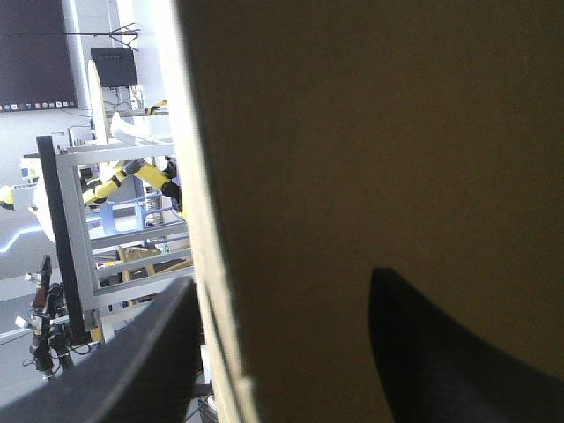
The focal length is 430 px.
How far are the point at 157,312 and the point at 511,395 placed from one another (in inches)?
2.66

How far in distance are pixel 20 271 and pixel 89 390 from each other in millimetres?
5404

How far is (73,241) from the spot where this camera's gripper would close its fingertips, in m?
2.003

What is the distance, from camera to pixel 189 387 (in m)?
0.108

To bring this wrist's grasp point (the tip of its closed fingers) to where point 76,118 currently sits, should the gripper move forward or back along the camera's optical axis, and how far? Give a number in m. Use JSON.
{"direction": "forward", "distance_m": 5.053}

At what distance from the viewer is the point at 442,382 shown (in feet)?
0.233

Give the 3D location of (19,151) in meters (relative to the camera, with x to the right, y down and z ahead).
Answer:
(-2.905, -0.437, 4.941)

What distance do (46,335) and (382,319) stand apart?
235.7cm

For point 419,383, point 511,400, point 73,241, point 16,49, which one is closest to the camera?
point 511,400

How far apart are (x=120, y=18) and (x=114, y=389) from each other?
5.876 meters

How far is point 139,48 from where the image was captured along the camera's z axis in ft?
17.452

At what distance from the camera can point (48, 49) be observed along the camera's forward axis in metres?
4.963

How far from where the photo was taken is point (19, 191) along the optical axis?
9.226 feet

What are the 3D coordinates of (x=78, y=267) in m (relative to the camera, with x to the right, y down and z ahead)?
(-0.879, 0.341, 1.933)

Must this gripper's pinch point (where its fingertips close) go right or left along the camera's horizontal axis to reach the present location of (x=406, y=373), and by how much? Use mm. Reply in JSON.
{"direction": "right", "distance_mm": 25}

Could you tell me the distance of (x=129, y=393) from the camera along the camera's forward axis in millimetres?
69

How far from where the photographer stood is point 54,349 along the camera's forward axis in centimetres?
204.0

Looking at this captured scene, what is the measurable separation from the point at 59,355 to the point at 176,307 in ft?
7.636

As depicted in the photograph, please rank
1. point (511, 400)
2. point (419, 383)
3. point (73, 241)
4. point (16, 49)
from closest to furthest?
point (511, 400) → point (419, 383) → point (73, 241) → point (16, 49)

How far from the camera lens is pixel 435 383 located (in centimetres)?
7.4

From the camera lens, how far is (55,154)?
181.9 cm

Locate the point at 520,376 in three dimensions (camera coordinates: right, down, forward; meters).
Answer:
(0.037, 0.029, 0.068)

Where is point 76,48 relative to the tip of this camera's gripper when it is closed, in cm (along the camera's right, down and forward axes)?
(-234.3, -166.6, 496.8)

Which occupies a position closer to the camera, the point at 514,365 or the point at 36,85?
the point at 514,365

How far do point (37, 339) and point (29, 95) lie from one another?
3.775 m

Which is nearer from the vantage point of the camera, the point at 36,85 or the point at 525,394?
the point at 525,394

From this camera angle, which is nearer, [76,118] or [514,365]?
[514,365]
